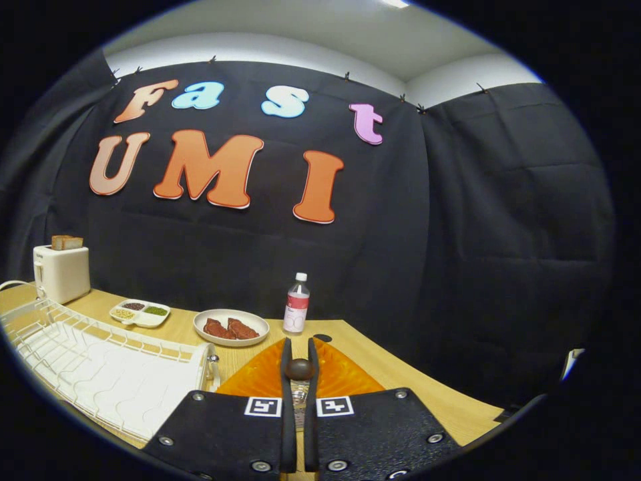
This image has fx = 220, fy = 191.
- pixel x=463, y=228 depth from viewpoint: 74.5 cm
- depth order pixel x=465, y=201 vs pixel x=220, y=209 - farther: pixel x=465, y=201
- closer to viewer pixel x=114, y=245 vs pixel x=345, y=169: pixel x=114, y=245
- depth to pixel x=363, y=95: 84.9 cm
